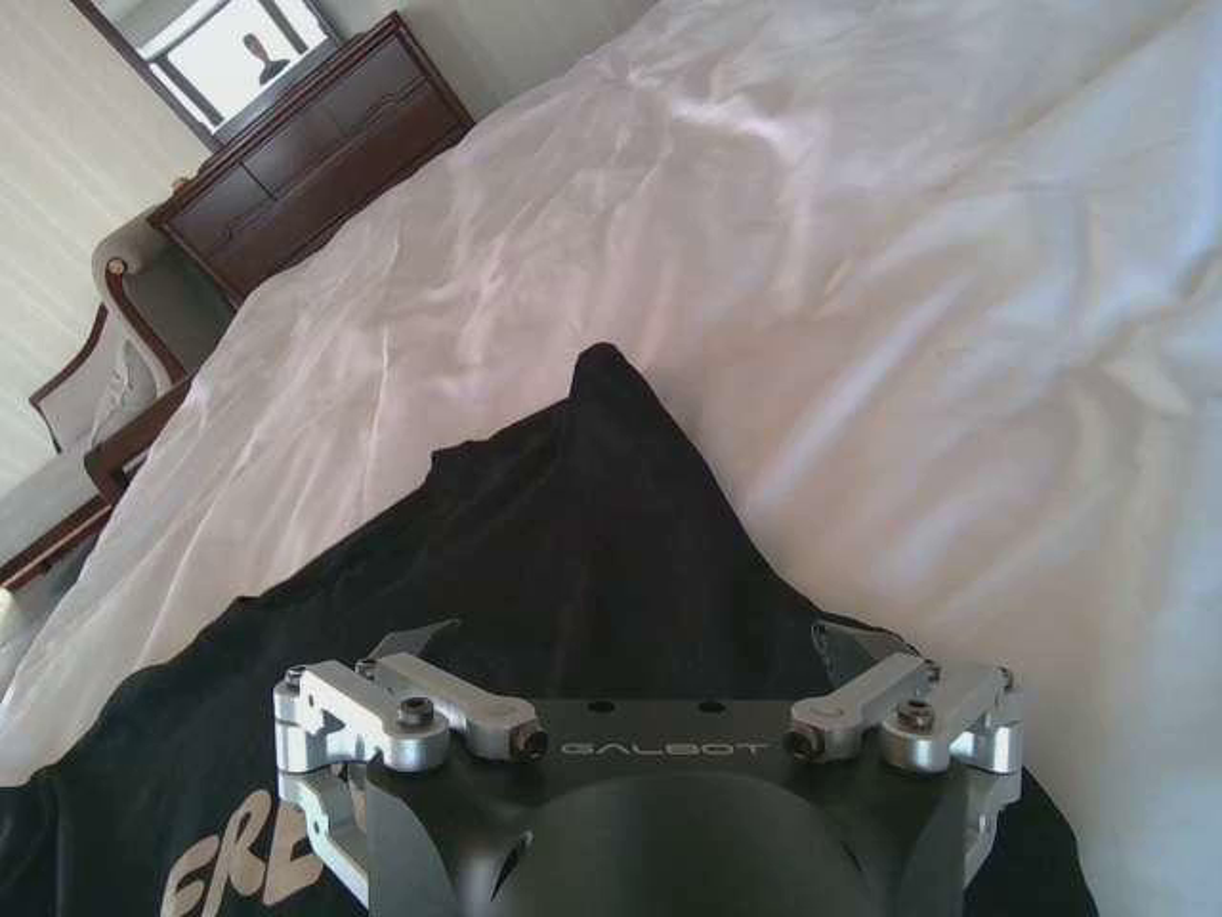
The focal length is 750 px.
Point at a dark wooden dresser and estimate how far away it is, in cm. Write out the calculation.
Location: (375, 113)
Edges: (190, 253), (434, 67)
Apparent size = sqrt((434 - 190)^2 + (253 - 67)^2) = 307 px
True size: about 106.2 cm
Distance = focal length * true size / apparent size = 750 * 106.2 / 307 = 259.4 cm
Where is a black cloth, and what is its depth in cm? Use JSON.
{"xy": [587, 554], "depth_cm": 33.0}
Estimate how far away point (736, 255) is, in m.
0.459
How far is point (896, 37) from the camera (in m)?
0.518
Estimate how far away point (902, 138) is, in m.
0.434
